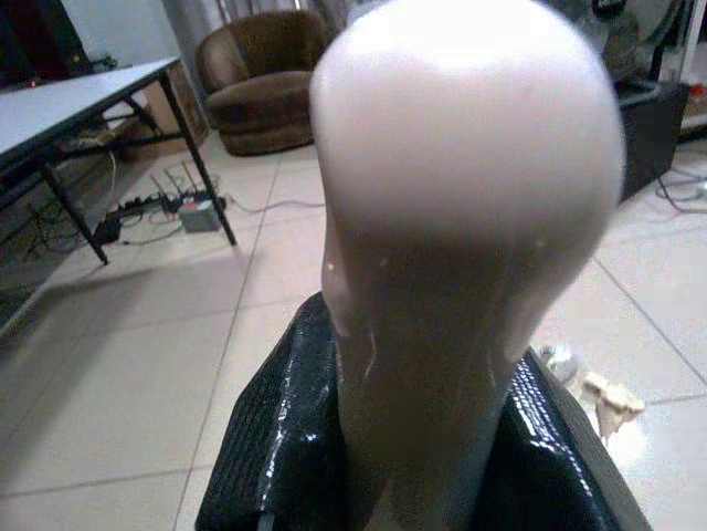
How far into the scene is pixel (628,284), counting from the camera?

1.067 m

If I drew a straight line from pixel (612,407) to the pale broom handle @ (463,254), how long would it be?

0.947 m

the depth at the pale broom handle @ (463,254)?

0.058 m

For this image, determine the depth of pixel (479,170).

0.055 m

